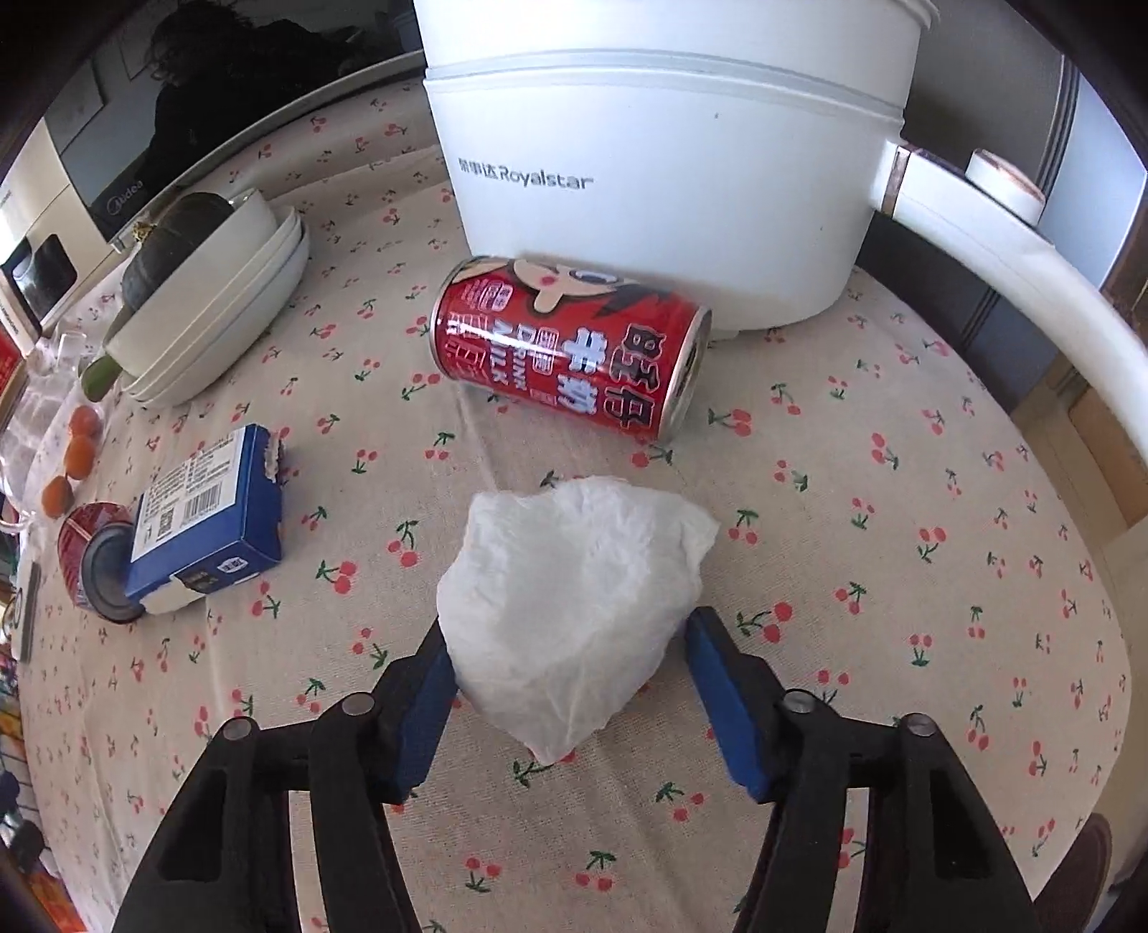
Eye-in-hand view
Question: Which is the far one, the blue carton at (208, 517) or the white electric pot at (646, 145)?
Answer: blue carton

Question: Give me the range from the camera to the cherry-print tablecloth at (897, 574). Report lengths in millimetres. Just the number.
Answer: 122

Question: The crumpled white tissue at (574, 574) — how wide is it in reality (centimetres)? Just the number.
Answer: 5.9

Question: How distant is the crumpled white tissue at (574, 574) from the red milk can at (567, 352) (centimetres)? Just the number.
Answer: 6.3

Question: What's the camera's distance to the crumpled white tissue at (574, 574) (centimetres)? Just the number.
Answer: 10.3

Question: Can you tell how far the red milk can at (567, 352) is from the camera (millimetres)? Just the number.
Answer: 122

